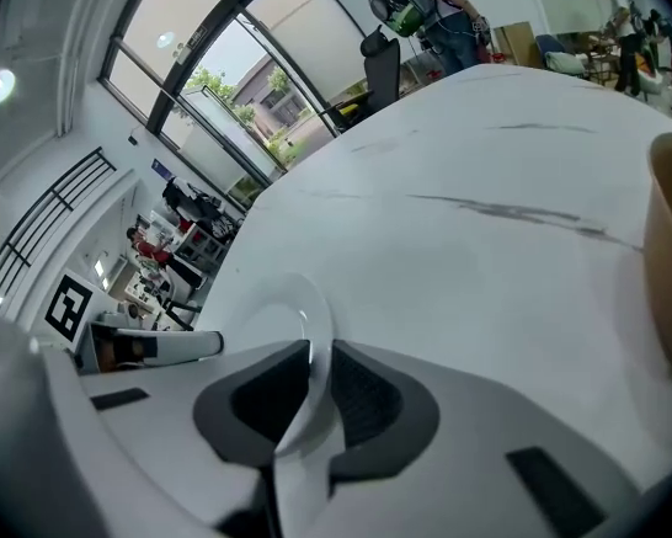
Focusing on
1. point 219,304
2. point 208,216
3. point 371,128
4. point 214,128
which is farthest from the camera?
point 208,216

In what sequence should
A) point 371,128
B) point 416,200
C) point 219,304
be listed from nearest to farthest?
point 416,200, point 219,304, point 371,128

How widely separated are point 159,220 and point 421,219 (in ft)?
15.945

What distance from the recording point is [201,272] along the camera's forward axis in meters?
3.277

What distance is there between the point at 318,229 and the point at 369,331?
133mm

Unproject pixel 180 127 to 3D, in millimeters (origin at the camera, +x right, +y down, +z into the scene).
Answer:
(-2644, -2370, 2009)

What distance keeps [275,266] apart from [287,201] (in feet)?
0.533

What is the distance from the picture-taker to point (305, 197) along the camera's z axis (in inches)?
11.10

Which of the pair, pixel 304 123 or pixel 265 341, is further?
pixel 304 123

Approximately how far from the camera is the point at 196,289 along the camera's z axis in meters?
3.126

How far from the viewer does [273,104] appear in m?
2.179

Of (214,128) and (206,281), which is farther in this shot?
(206,281)

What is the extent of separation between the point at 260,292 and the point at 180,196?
3.716 meters

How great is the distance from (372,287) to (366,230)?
0.057 m

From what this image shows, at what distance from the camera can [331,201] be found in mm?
224

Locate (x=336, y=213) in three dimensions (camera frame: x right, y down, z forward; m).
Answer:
(0.001, -0.062, 0.203)

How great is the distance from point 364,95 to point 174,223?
432.1cm

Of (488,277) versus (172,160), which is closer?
(488,277)

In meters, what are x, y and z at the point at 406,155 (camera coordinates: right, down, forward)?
(0.083, -0.128, 0.184)

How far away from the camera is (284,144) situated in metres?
2.845

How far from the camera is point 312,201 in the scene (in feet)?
0.853

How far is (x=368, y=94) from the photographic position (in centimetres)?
78.3

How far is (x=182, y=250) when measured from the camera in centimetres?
265.9
